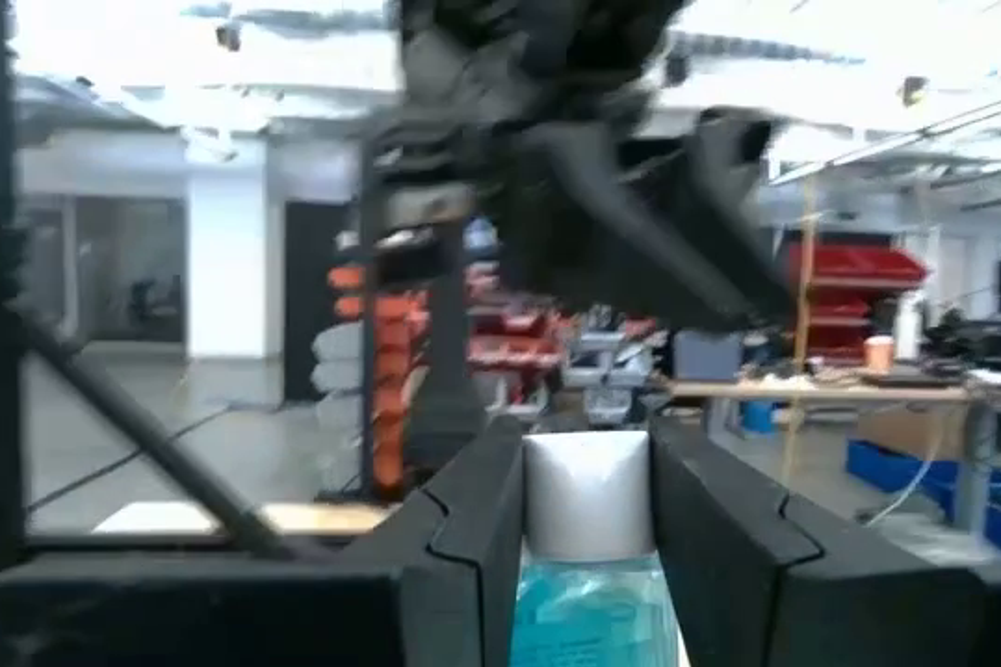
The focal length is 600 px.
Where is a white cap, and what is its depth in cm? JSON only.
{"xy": [589, 487], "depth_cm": 9.4}
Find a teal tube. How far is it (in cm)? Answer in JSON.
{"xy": [582, 593], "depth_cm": 9.5}
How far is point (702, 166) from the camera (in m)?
0.215
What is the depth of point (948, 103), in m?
4.040
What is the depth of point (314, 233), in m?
4.054
